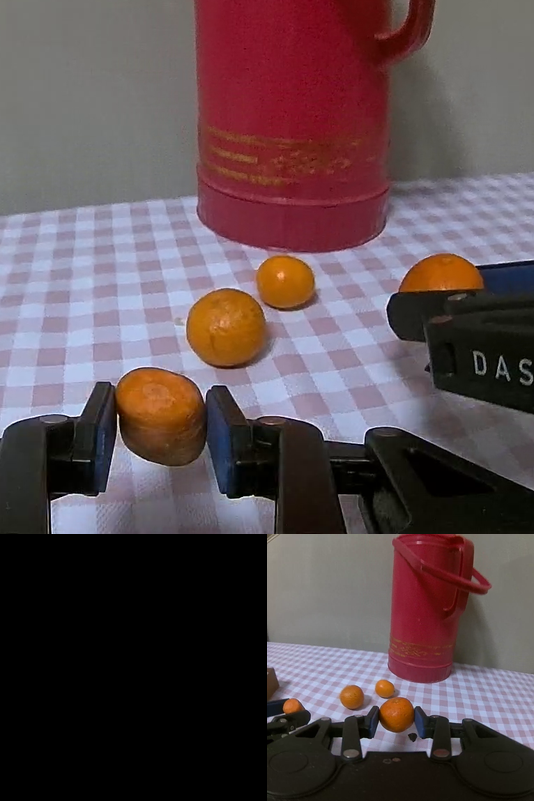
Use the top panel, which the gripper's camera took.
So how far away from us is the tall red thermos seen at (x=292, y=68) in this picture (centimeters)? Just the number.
30.9
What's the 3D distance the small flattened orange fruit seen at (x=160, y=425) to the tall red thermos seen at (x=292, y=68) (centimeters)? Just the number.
24.6
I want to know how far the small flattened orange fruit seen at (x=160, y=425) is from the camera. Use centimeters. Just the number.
13.3
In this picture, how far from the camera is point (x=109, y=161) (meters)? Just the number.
0.451
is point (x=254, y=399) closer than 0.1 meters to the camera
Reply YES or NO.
NO
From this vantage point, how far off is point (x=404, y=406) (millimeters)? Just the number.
232
